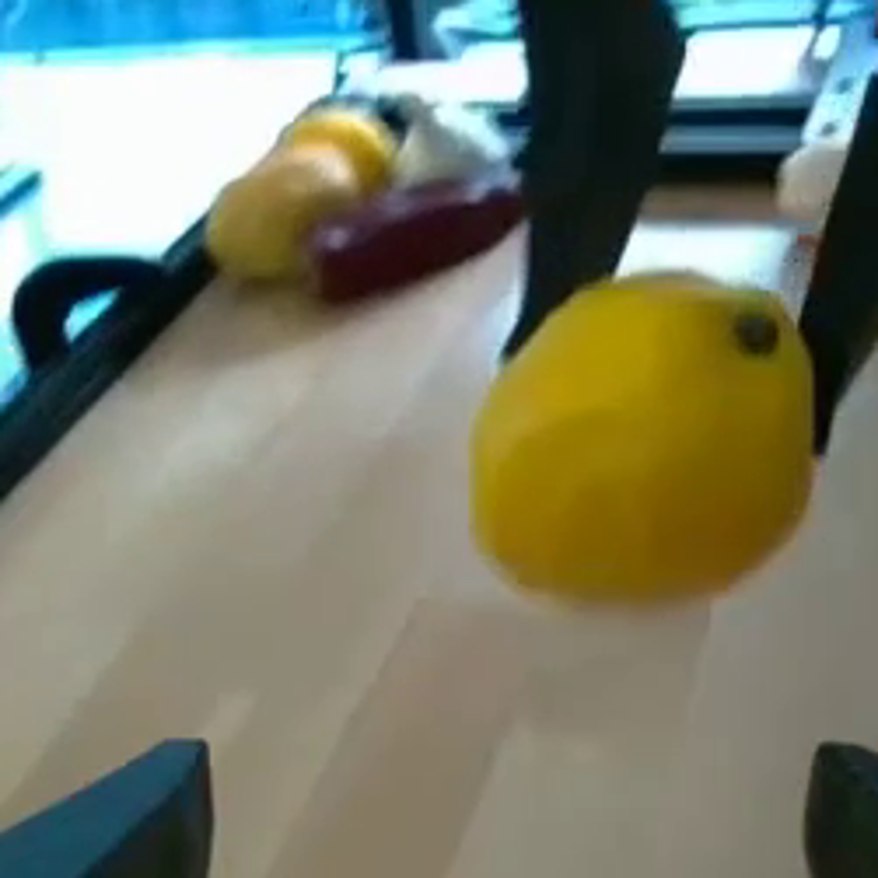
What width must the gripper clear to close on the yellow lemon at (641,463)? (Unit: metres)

0.046 m

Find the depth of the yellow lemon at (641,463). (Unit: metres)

0.147 m

